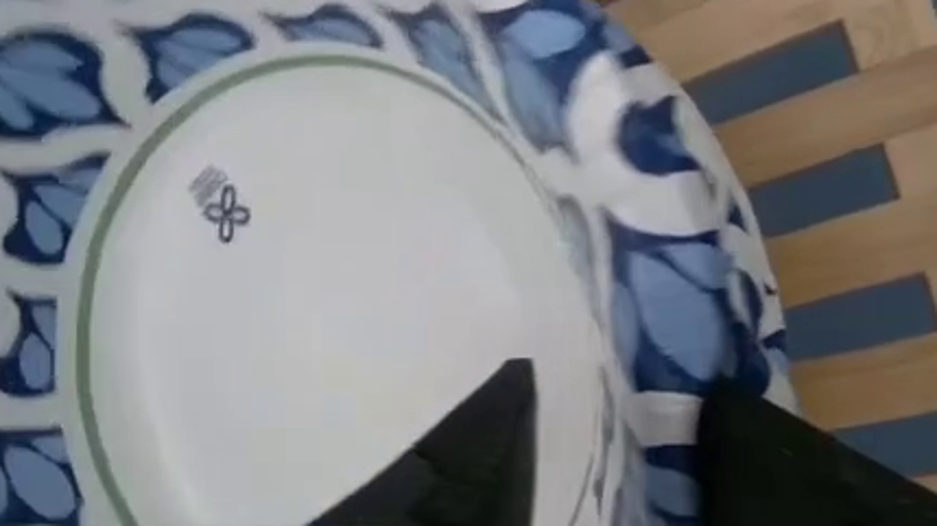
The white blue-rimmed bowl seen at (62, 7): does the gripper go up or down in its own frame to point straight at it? up
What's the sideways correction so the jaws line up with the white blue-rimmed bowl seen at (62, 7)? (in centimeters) 10.6 centimeters to the left
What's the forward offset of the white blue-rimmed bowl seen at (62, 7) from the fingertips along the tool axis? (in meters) 0.053 meters
